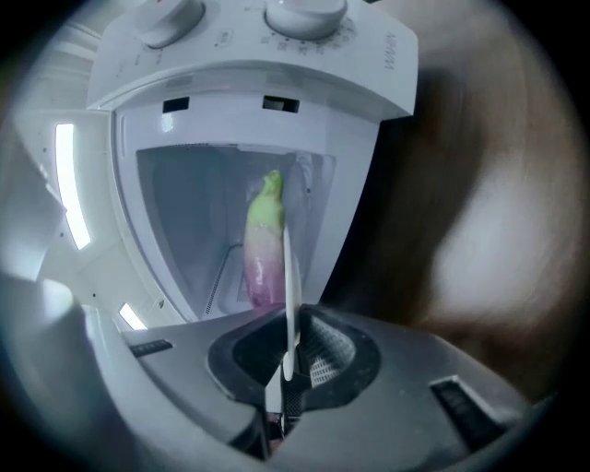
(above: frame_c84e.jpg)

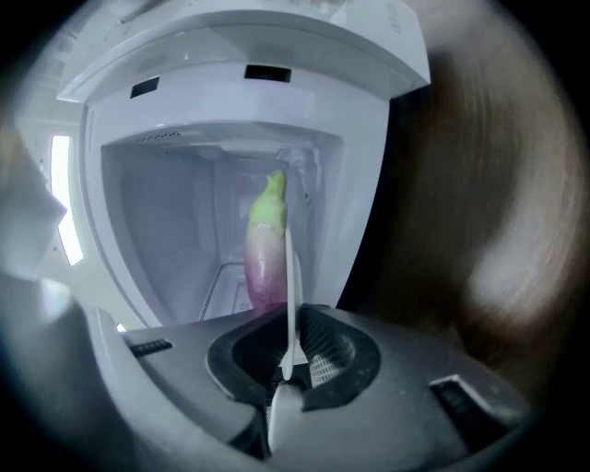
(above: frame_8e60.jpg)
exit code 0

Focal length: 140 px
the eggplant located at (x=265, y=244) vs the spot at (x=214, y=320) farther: The eggplant located at (x=265, y=244)
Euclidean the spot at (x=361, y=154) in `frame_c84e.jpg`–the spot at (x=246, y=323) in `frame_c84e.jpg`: 14.4 centimeters
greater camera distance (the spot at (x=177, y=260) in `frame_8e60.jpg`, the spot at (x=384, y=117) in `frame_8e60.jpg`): The spot at (x=177, y=260) in `frame_8e60.jpg`
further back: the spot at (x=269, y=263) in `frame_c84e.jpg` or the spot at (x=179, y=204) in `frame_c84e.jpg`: The spot at (x=179, y=204) in `frame_c84e.jpg`
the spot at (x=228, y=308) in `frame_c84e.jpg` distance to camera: 25.4 centimeters
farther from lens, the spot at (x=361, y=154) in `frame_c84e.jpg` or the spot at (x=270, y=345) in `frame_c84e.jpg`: The spot at (x=361, y=154) in `frame_c84e.jpg`
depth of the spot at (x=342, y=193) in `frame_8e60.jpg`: 8.5 centimeters
